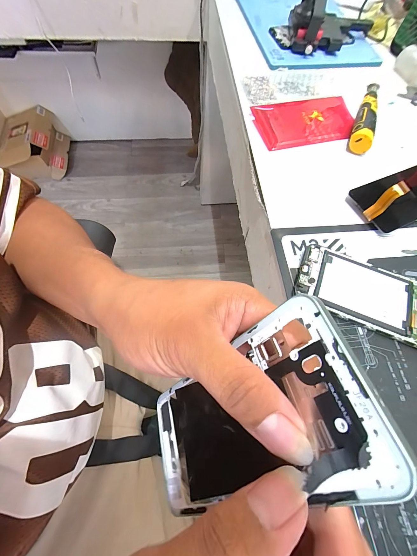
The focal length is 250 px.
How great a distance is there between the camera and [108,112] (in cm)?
119.1

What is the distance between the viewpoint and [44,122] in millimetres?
1182

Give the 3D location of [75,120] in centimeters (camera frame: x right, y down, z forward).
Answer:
(-66.3, -78.4, 122.0)

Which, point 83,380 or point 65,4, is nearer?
point 83,380

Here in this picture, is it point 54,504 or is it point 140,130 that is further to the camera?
point 140,130

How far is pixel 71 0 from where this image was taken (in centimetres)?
57.2

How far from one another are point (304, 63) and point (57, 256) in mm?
526

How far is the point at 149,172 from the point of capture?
1.368 meters

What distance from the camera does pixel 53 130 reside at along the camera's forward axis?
125.3 centimetres

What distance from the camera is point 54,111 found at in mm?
1168

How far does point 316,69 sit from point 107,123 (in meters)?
1.159

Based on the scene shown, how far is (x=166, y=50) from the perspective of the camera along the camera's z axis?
0.910 meters

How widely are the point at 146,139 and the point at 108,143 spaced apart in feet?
0.694

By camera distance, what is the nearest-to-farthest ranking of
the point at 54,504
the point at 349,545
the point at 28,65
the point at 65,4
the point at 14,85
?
the point at 349,545 → the point at 54,504 → the point at 65,4 → the point at 28,65 → the point at 14,85

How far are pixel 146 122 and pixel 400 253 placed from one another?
52.69 inches

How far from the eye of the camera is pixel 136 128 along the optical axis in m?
1.284

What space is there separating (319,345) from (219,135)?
41.93 inches

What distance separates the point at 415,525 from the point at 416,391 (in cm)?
9.8

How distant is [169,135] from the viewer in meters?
1.361

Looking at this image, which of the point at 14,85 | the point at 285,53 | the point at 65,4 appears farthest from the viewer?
the point at 14,85

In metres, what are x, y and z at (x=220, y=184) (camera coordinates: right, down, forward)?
(0.057, -0.463, 1.211)

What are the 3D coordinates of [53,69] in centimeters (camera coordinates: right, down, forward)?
(-60.5, -81.4, 95.7)

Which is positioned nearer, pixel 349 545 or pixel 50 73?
pixel 349 545
